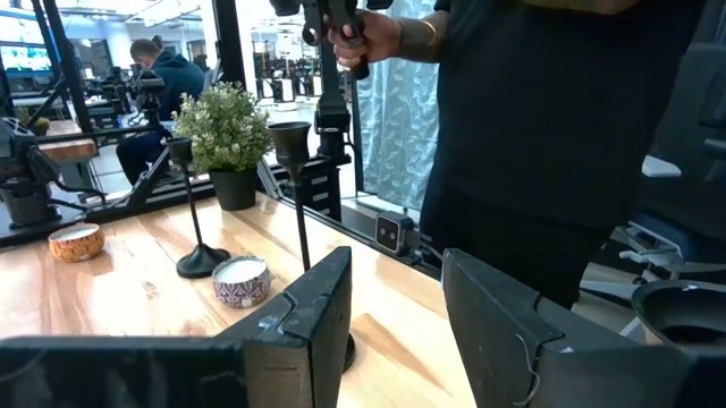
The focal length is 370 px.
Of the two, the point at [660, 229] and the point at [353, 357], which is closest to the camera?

The point at [353, 357].

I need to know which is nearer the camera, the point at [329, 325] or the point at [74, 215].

The point at [329, 325].

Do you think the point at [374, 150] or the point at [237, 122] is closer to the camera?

The point at [237, 122].

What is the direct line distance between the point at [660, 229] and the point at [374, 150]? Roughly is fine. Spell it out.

Eighty-four inches.

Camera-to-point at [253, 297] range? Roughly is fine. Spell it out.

Sixteen inches.

